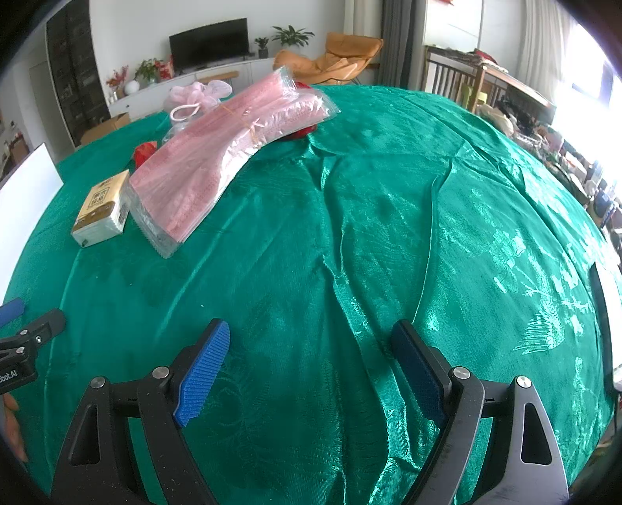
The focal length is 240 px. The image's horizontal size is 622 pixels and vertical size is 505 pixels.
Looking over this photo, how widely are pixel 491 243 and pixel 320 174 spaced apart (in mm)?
160

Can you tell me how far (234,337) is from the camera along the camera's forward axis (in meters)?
0.116

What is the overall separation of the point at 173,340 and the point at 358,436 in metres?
0.106

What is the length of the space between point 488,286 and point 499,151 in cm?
29.0

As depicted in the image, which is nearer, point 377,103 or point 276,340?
point 276,340

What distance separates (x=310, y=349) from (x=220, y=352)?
0.141 ft

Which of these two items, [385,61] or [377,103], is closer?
[377,103]

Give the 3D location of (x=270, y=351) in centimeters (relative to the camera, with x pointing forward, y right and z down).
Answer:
(11.2, -2.0, 4.8)

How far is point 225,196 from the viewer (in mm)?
190

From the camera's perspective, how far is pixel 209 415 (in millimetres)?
88

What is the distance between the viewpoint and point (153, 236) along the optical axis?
6.12 inches

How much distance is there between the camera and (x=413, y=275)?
5.49 inches

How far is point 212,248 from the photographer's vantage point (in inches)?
6.05

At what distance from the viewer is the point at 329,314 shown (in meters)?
0.125

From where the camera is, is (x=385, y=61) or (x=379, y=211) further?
(x=385, y=61)

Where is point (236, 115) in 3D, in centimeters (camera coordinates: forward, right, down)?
(18.0, -6.4, -11.9)

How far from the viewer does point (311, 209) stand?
6.95 inches

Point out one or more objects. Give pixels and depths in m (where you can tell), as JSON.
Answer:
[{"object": "tissue pack", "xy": [101, 208]}, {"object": "pouf", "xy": [197, 96], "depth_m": 0.245}]
